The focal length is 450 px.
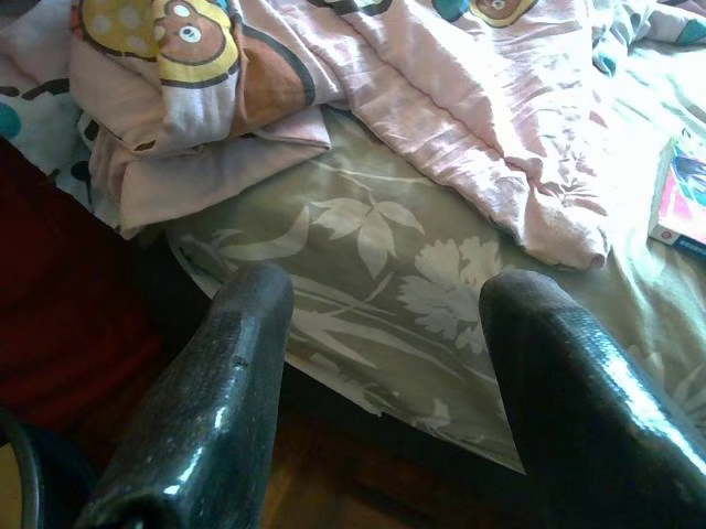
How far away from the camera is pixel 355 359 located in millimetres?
420

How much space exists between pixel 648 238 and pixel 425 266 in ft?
0.57

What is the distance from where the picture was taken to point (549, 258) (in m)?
0.31

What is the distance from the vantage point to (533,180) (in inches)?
13.10

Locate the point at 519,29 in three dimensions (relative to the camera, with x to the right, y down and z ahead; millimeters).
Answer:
(162, -230, 430)

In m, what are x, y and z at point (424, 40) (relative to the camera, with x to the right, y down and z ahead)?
(0.058, -0.184, 0.362)

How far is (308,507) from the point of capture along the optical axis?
58.1 centimetres

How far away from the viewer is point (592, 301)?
317 mm

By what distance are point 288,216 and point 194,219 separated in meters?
0.10

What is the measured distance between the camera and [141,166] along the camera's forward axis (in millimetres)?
319

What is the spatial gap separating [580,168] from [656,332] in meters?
0.13

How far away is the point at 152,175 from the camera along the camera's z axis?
321 millimetres

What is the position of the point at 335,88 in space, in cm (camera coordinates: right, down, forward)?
(-1.4, -13.7, 34.5)

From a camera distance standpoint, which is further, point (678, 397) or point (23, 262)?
point (23, 262)

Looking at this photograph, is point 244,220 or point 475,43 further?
point 475,43

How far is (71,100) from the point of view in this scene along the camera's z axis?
0.34 m

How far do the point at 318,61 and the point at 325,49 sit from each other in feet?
0.05

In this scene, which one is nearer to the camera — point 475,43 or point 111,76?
point 111,76

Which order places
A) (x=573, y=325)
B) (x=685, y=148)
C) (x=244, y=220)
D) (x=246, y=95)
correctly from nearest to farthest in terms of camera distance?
(x=573, y=325) → (x=246, y=95) → (x=244, y=220) → (x=685, y=148)

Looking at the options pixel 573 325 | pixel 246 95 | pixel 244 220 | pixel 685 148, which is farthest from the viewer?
pixel 685 148

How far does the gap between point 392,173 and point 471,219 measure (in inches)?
2.81

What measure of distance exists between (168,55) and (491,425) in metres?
0.40

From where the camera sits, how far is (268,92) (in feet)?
1.03
